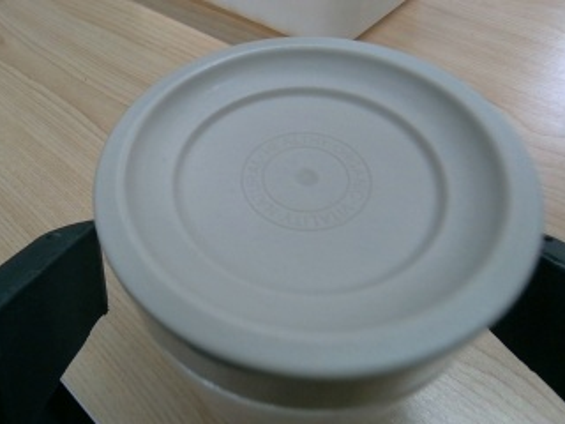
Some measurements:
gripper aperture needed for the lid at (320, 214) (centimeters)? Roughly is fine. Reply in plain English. Edge to edge, the lid at (320, 214) spans 8 centimetres.
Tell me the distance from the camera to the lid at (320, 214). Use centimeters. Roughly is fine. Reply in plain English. Looking through the camera, the lid at (320, 214) is about 7 centimetres away.
